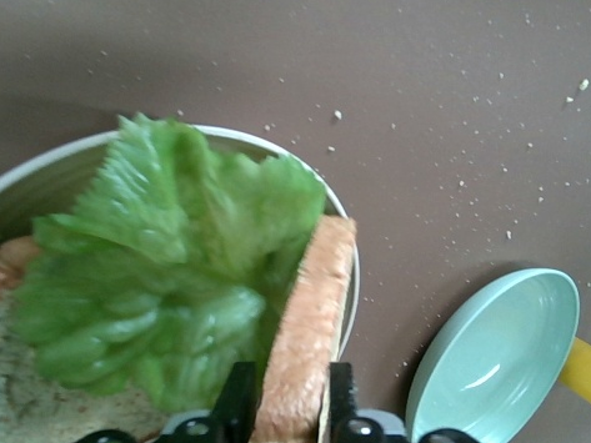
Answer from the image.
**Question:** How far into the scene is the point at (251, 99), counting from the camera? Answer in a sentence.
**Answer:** I'd say 22.0 centimeters.

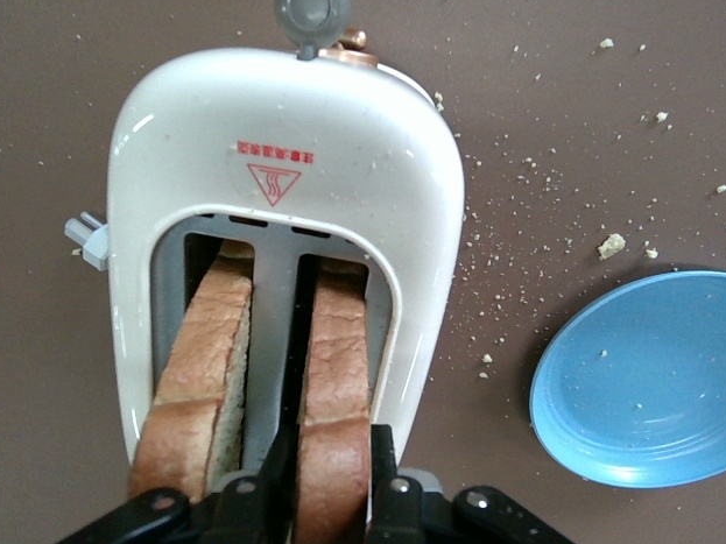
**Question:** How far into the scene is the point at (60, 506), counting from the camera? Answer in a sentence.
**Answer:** I'd say 45.9 centimeters.

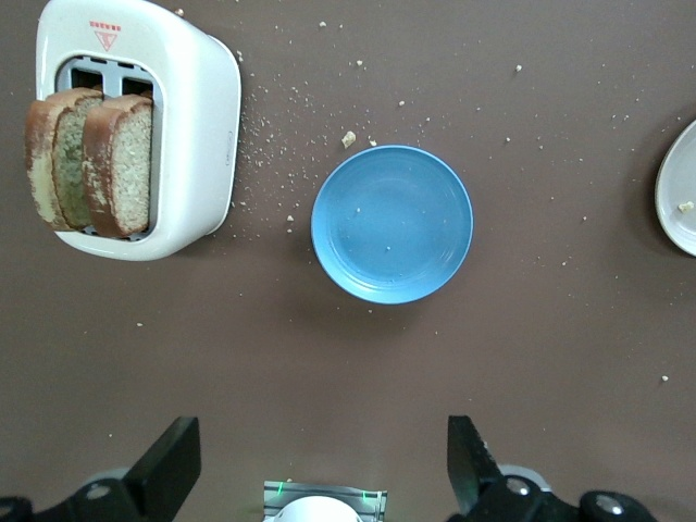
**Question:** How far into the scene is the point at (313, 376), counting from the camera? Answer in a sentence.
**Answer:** I'd say 60.3 centimeters.

